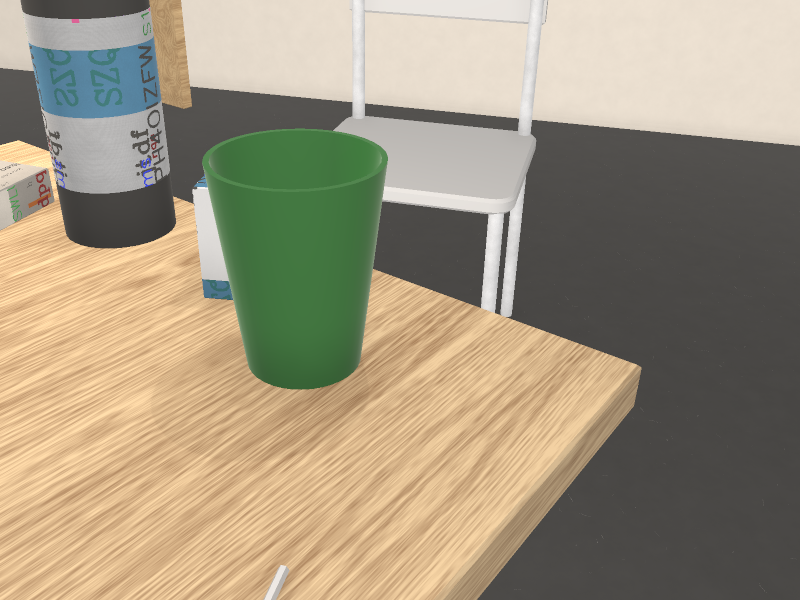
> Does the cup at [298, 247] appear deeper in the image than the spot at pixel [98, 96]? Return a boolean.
false
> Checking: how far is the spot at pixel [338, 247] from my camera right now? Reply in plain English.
It's 377 millimeters away.
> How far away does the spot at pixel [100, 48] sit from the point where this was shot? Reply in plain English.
Depth: 495 millimeters.
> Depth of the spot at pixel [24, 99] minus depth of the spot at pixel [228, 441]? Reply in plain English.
About 3150 millimeters further away.
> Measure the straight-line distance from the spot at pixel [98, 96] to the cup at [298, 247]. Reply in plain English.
About 222 millimeters apart.
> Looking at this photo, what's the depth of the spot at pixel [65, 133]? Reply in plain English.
Around 520 millimeters.
